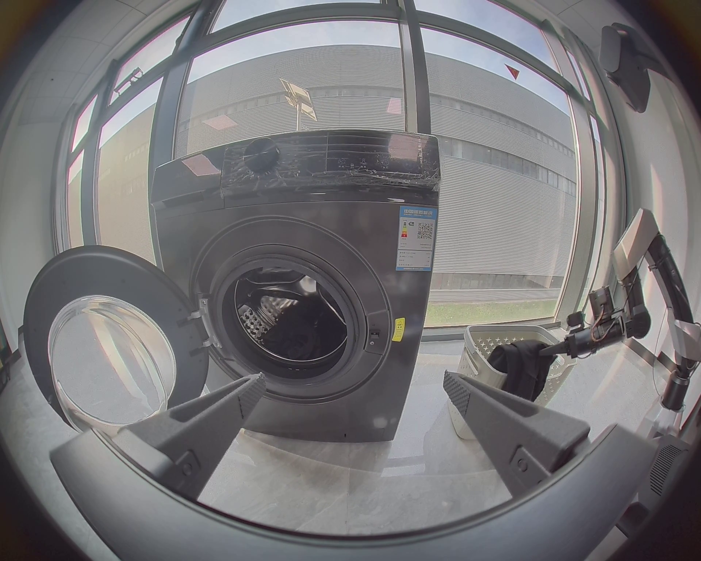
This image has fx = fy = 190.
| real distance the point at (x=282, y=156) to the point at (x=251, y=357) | 453 mm. |
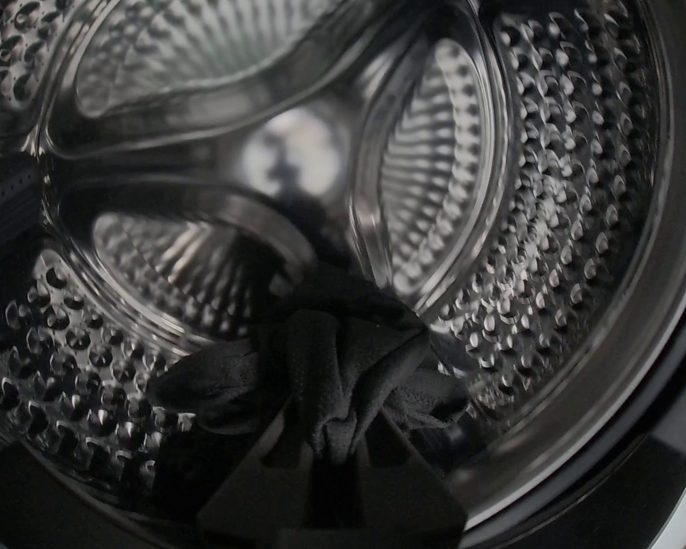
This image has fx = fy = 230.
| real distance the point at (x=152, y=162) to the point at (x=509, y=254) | 361 mm. |
